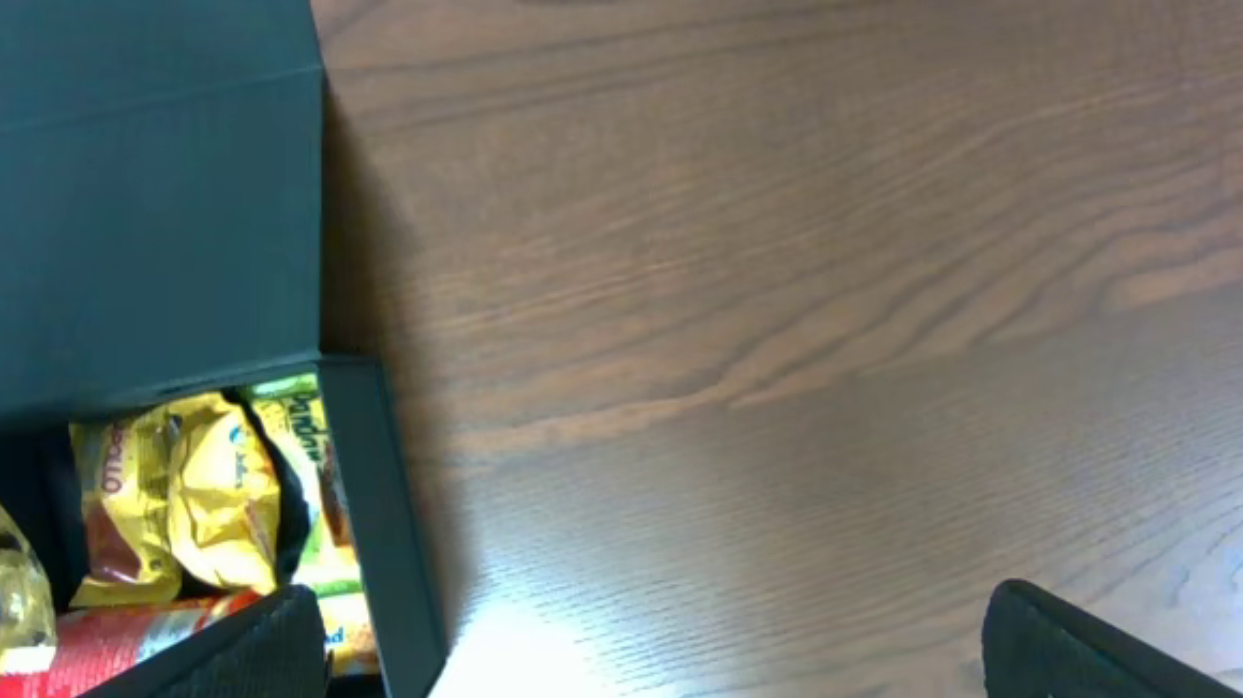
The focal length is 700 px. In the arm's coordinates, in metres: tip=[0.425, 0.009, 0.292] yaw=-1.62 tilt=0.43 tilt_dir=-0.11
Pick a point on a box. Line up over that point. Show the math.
Box: at (142, 103)
Where the gripper would land: (630, 445)
Offset right in the image ~ -0.271 m
Offset up in the image ~ 0.188 m
Image right, in the arm's axes = (cos(yaw), sin(yaw)) = (cos(-1.62), sin(-1.62)) = (-0.049, -0.999)
Image up, in the arm's axes = (-sin(yaw), cos(yaw)) = (0.999, -0.049)
Move = offset right * image right + offset up * image up = -0.271 * (-0.049, -0.999) + 0.188 * (0.999, -0.049) = (0.201, 0.262) m
Target = tip + move = (0.425, 0.009) + (0.201, 0.262) = (0.626, 0.271) m
Distance to move = sqrt(0.201**2 + 0.262**2) = 0.330 m
Lined up before moving (within 0.02 m)? 0.330 >= 0.02, so no
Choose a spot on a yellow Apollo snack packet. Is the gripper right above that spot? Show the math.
Yellow Apollo snack packet: at (223, 489)
Where the gripper would land: (630, 445)
Offset right in the image ~ -0.207 m
Offset up in the image ~ -0.020 m
Image right, in the arm's axes = (cos(yaw), sin(yaw)) = (cos(-1.62), sin(-1.62)) = (-0.049, -0.999)
Image up, in the arm's axes = (-sin(yaw), cos(yaw)) = (0.999, -0.049)
Move = offset right * image right + offset up * image up = -0.207 * (-0.049, -0.999) + (-0.020) * (0.999, -0.049) = (-0.010, 0.208) m
Target = tip + move = (0.425, 0.009) + (-0.010, 0.208) = (0.415, 0.217) m
Distance to move = sqrt((-0.010)**2 + 0.208**2) = 0.208 m
Lined up (within 0.02 m)? 0.208 >= 0.02, so no
